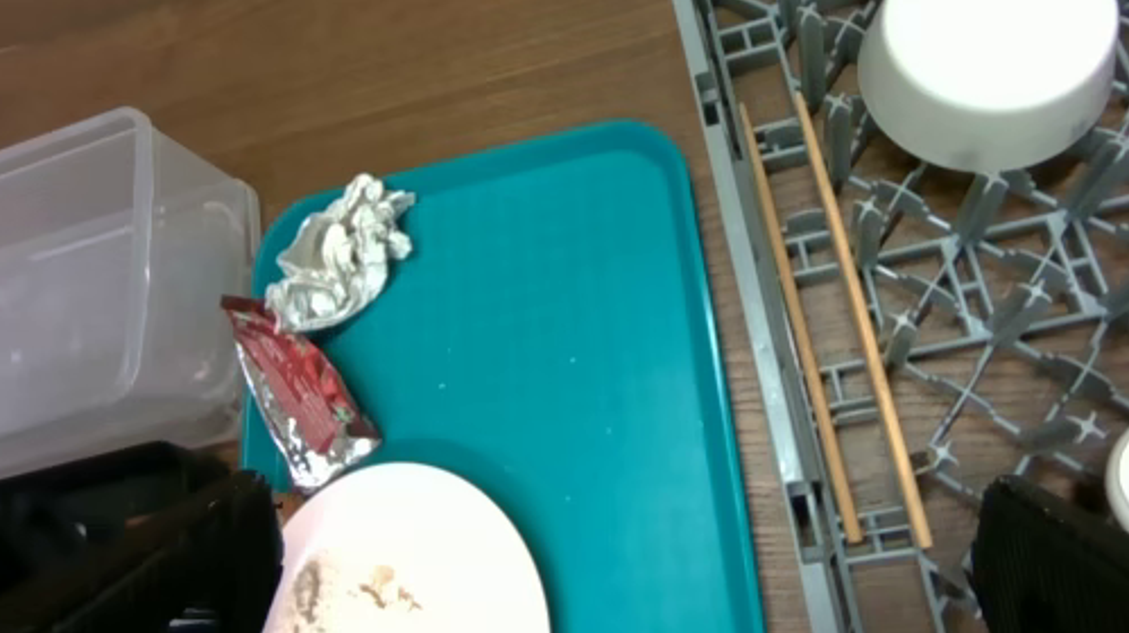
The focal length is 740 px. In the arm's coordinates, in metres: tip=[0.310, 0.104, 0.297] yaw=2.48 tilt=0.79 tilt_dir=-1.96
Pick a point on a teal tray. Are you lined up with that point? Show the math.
Teal tray: pixel (528, 360)
Spot straight below the gripper: (778, 498)
Error right in the picture: about -0.141 m
Error up in the picture: about 0.075 m
Picture right, in the arm's axes = (cos(yaw), sin(yaw)) = (cos(2.48), sin(2.48)) = (-0.789, 0.614)
Picture up, in the arm's axes = (-sin(yaw), cos(yaw)) = (-0.614, -0.789)
Move = error right * picture right + error up * picture up = -0.141 * (-0.789, 0.614) + 0.075 * (-0.614, -0.789) = (0.065, -0.146) m
New position = tip + move = (0.310, 0.104) + (0.065, -0.146) = (0.375, -0.042) m
Distance to move = sqrt(0.065^2 + (-0.146)^2) = 0.160 m
Lined up (within 0.02 m)? 0.160 >= 0.02, so no
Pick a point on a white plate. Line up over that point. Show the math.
White plate: pixel (401, 518)
Spot straight below the gripper: (778, 498)
Error right in the picture: about -0.210 m
Error up in the picture: about -0.014 m
Picture right, in the arm's axes = (cos(yaw), sin(yaw)) = (cos(2.48), sin(2.48)) = (-0.789, 0.614)
Picture up, in the arm's axes = (-sin(yaw), cos(yaw)) = (-0.614, -0.789)
Move = error right * picture right + error up * picture up = -0.210 * (-0.789, 0.614) + (-0.014) * (-0.614, -0.789) = (0.174, -0.118) m
New position = tip + move = (0.310, 0.104) + (0.174, -0.118) = (0.484, -0.014) m
Distance to move = sqrt(0.174^2 + (-0.118)^2) = 0.210 m
Lined up before the move (within 0.02 m)? 0.210 >= 0.02, so no
